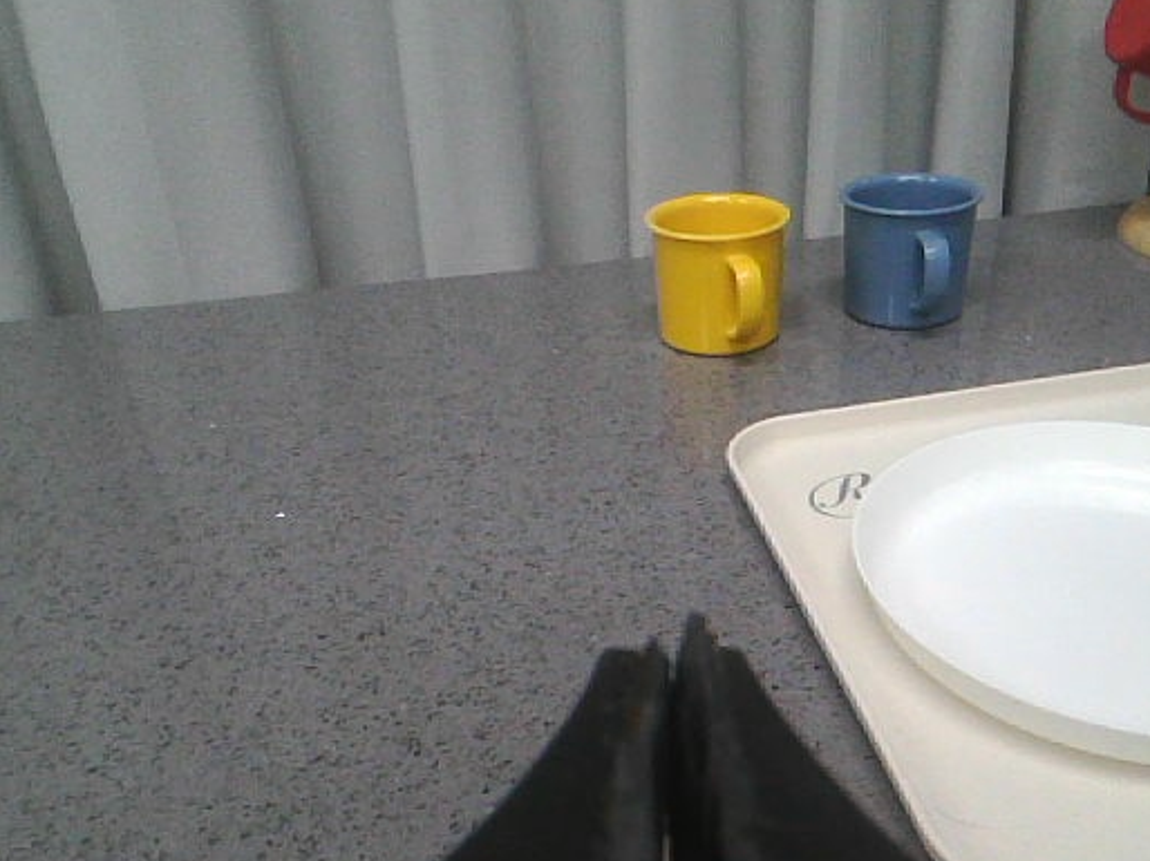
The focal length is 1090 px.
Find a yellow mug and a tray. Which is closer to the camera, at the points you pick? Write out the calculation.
Yellow mug: at (732, 260), depth ≈ 55.5 cm
Tray: at (1061, 835), depth ≈ 29.8 cm
Depths: 29.8 < 55.5
Closer to the camera: tray
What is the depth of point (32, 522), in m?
0.463
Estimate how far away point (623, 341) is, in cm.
61.6
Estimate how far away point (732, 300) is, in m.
0.569
